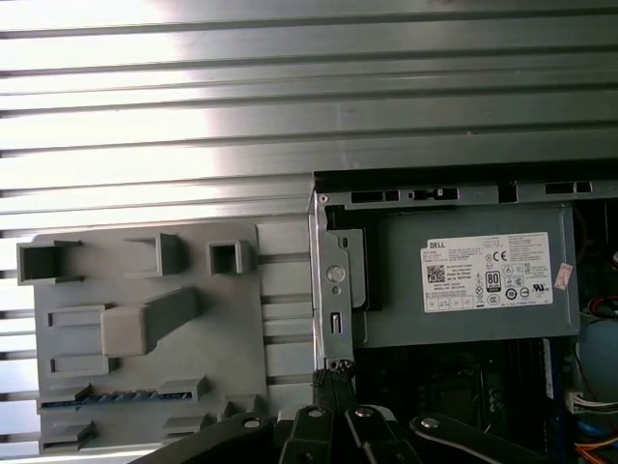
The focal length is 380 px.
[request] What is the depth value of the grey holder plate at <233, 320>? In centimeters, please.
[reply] around 37.1 cm
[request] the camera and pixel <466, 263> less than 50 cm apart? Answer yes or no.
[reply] yes
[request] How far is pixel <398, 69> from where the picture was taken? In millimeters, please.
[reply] around 386 mm
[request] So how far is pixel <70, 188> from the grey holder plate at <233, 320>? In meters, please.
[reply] around 0.208 m
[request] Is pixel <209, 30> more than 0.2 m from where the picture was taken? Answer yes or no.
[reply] yes
